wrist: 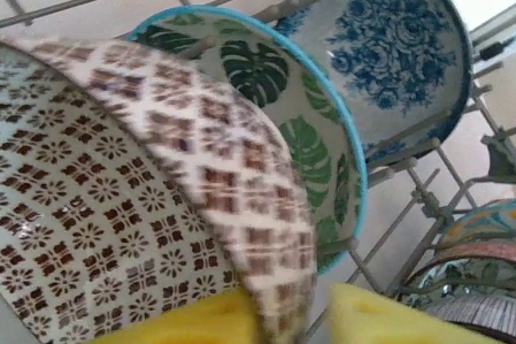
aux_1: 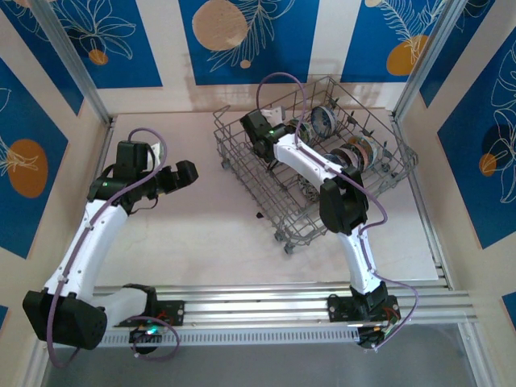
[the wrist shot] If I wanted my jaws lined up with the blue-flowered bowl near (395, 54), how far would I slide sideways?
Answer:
6.2 cm right.
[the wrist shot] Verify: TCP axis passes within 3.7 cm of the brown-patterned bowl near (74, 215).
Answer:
No.
